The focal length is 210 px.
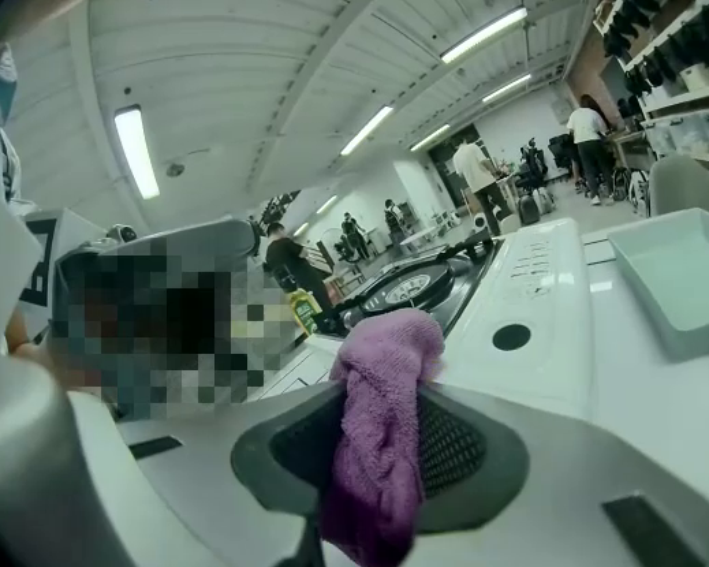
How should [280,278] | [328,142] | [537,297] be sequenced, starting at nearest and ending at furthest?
[537,297] → [280,278] → [328,142]

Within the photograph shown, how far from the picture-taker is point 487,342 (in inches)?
4.80

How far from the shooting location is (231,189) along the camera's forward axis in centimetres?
339.9

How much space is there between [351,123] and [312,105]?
1.161 m

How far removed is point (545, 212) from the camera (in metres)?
2.397

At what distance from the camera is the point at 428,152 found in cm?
481.7

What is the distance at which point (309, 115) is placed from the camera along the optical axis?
2.550 metres

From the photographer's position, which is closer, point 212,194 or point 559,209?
point 559,209

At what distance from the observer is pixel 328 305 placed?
7.614ft

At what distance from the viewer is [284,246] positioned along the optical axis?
2138 millimetres

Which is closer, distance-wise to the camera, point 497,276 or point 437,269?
point 497,276

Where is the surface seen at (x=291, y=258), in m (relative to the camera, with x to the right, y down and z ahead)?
(-0.671, -0.258, 2.174)

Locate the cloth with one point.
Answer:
(380, 451)

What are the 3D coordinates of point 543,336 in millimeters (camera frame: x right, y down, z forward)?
(116, 34, 95)

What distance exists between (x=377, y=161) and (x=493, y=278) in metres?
5.461

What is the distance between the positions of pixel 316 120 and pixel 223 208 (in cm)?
232.7

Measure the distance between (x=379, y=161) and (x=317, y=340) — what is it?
542.8 centimetres

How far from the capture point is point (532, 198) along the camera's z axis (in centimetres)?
232.1
